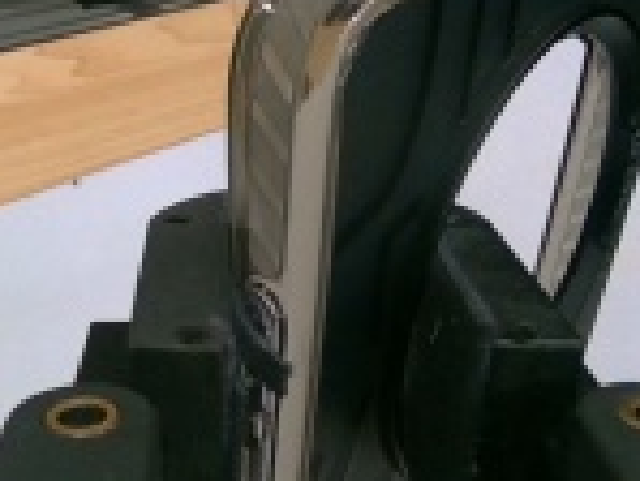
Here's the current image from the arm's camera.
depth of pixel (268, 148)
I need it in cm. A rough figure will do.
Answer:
8
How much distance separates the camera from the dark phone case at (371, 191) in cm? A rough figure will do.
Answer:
8
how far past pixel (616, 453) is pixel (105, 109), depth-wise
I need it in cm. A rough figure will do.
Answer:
40
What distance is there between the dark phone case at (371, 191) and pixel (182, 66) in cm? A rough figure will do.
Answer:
46
